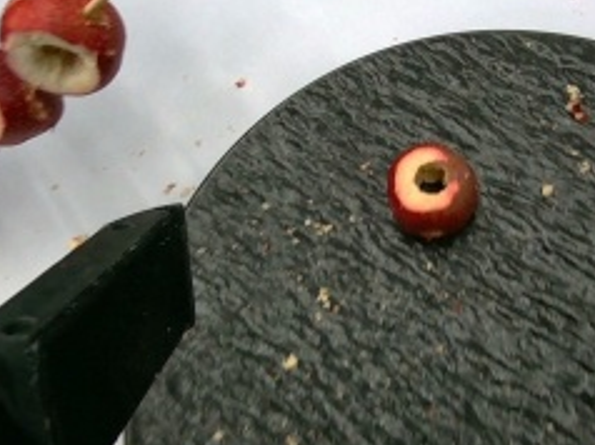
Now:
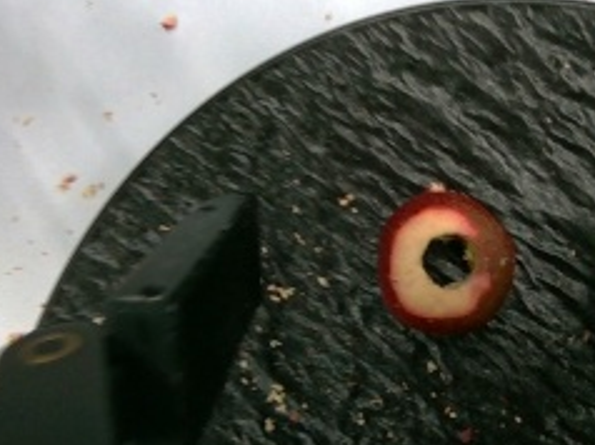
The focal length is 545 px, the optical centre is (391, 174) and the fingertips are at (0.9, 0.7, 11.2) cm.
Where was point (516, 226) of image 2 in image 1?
[479, 170]
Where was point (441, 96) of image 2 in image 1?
[423, 96]
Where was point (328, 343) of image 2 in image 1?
[357, 258]
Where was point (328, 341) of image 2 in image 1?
[357, 256]
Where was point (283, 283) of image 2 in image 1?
[325, 221]
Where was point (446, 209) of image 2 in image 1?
[428, 148]
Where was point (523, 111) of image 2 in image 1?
[476, 99]
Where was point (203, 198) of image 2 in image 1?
[265, 178]
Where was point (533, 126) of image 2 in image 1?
[484, 108]
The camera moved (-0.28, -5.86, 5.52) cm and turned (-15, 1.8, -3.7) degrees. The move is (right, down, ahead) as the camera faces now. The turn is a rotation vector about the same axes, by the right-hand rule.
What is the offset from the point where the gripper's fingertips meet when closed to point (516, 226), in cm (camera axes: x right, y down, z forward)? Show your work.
Match in image 1: (479, 170)
Lens distortion: small
Corrected for the turn = (479, 170) rotated by (15, -1.8, 3.7) degrees = (469, 30)
Parallax in y = 30 − 226 = -196 px
Pixels from centre = 30 − 174 = -144 px
Depth = (focal length × move down − pixels from centre × move ahead) / parallax = (545 × (-5.86) − (-144) × 5.52) / (-196) = (-3193.7 − (-794.88)) / (-196) = -2398.82 / (-196) = 12.2 cm
Right of the camera = (x − centre x) × depth / focal length = (516 − 391) × 12.2 / 545 = 2.8 cm
Down from the camera = (y − centre y) × depth / focal length = (226 − 174) × 12.2 / 545 = 1.2 cm
Offset = (right, down, depth) − fingertips = (2.8, 1.2, 12.2) − (0.9, 0.7, 11.2) = (1.9, 0.5, 1.0) cm
Would the fingertips close on that exact spot? maybe
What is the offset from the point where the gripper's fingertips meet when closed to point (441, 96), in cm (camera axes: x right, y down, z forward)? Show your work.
Match in image 1: (423, 96)
Lens distortion: small
Corrected for the turn = (423, 96) rotated by (15, -1.8, 3.7) degrees = (418, -57)
Parallax in y = -57 − 96 = -153 px
Pixels from centre = -57 − 174 = -231 px
Depth = (focal length × move down − pixels from centre × move ahead) / parallax = (545 × (-5.86) − (-231) × 5.52) / (-153) = (-3193.7 − (-1275.12)) / (-153) = -1918.58 / (-153) = 12.5 cm
Right of the camera = (x − centre x) × depth / focal length = (441 − 391) × 12.5 / 545 = 1.1 cm
Down from the camera = (y − centre y) × depth / focal length = (96 − 174) × 12.5 / 545 = -1.8 cm
Offset = (right, down, depth) − fingertips = (1.1, -1.8, 12.5) − (0.9, 0.7, 11.2) = (0.2, -2.5, 1.3) cm
Would the fingertips close on that exact spot? no
